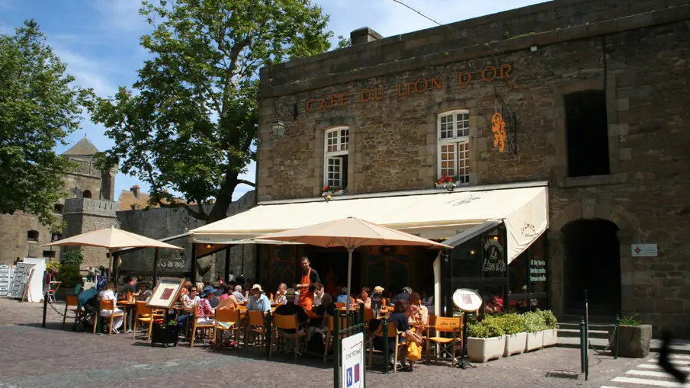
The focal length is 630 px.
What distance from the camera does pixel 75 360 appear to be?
8.93m

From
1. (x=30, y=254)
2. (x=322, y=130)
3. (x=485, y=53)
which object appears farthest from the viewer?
(x=30, y=254)

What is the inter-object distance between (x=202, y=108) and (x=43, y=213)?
384 inches

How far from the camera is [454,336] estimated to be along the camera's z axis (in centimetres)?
961

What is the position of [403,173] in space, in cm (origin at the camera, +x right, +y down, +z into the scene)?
(143, -50, 1534)

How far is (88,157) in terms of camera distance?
5132 centimetres

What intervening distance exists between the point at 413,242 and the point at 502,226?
2364 mm

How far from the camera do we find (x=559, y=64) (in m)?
13.4

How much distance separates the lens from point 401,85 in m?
15.7

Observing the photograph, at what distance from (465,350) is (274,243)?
7105mm

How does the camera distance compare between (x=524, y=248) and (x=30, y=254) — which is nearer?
(x=524, y=248)

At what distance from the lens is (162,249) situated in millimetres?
22649

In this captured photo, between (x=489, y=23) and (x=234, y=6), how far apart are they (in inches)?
398

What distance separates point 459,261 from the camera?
10.8 m

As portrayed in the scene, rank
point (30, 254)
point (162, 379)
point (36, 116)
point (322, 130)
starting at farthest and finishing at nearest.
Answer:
point (30, 254) > point (36, 116) > point (322, 130) > point (162, 379)

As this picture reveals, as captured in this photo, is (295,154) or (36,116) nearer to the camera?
(295,154)

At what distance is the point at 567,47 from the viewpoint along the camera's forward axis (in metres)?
13.3

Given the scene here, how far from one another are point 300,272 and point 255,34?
9515 millimetres

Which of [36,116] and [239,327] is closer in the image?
[239,327]

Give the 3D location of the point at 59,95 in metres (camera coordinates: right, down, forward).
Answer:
(-12.19, -4.19, 26.71)

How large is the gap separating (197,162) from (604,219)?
40.2ft

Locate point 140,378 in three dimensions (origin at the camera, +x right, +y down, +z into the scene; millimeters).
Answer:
(-2531, 2285, 7787)

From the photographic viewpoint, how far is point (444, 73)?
49.1 ft
